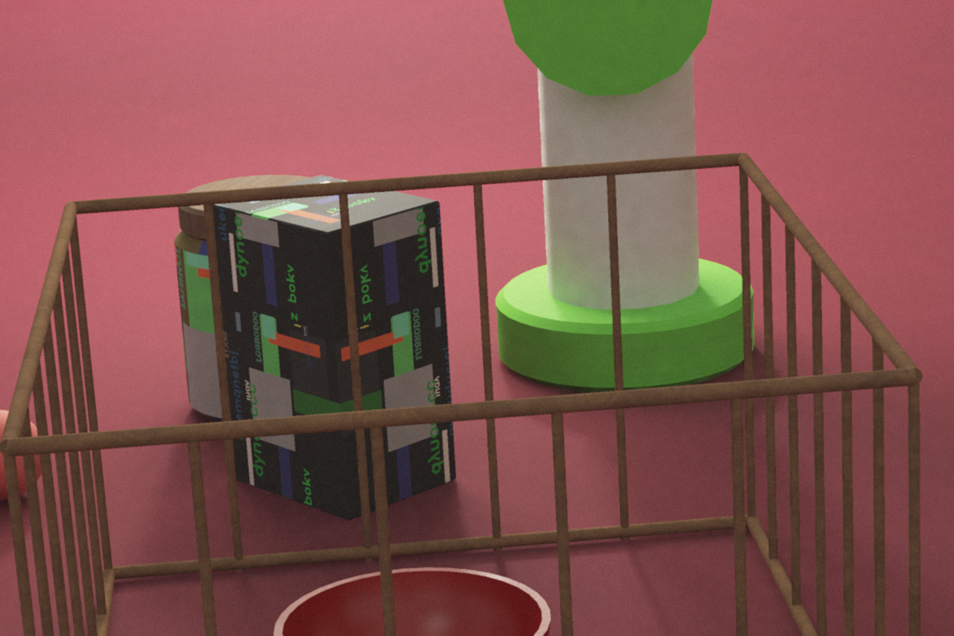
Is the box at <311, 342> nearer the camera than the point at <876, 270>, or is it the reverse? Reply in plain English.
the box at <311, 342>
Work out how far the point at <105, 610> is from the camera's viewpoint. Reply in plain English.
Looks like 100.8 centimetres.
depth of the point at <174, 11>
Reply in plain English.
Estimated at 230.2 centimetres.
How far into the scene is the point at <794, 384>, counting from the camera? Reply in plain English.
It's about 75.7 centimetres away.
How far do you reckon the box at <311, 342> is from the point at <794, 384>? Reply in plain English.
Around 37.2 centimetres.
